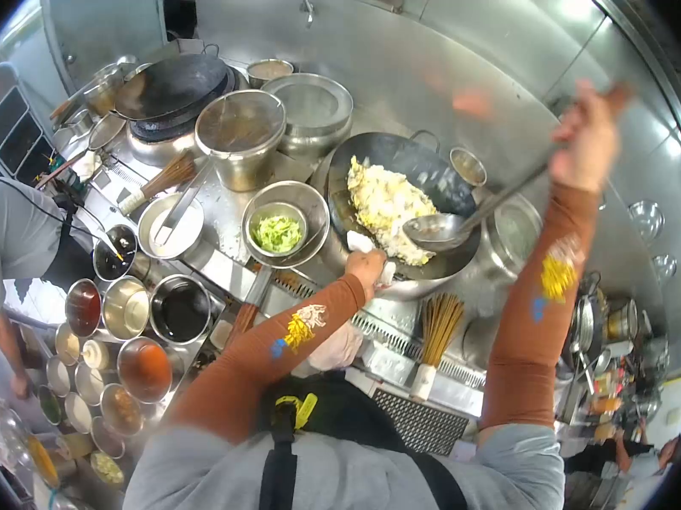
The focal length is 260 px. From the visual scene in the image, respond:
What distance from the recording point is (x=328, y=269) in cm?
75.9

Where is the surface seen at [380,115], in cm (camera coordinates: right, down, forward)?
(17.8, -60.1, 100.2)

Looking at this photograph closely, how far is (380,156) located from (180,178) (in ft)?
1.994

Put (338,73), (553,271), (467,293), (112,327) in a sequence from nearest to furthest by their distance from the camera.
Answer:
1. (553,271)
2. (112,327)
3. (467,293)
4. (338,73)

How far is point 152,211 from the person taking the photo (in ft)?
1.817

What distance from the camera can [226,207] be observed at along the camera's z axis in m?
0.724

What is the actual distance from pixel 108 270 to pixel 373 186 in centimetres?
79.3

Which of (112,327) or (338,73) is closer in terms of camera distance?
(112,327)

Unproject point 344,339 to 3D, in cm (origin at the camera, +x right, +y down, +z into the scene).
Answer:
(1.0, 20.7, 61.8)

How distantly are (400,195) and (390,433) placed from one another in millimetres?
549

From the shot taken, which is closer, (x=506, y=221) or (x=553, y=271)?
(x=553, y=271)

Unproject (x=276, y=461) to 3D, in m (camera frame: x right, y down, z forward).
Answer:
(-0.056, 0.187, 0.175)

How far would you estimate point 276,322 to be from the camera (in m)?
0.353

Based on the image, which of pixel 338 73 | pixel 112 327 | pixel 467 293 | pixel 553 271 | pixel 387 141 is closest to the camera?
pixel 553 271

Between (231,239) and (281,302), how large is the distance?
0.236 metres

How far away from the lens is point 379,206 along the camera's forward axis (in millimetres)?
655

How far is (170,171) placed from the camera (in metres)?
0.646

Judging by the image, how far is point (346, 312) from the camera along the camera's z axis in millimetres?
396

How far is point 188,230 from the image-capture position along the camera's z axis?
56.8cm

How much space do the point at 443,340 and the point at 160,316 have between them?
740mm

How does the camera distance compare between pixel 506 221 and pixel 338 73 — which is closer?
pixel 506 221

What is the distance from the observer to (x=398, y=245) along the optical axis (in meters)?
0.637

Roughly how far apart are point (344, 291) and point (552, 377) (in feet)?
1.092
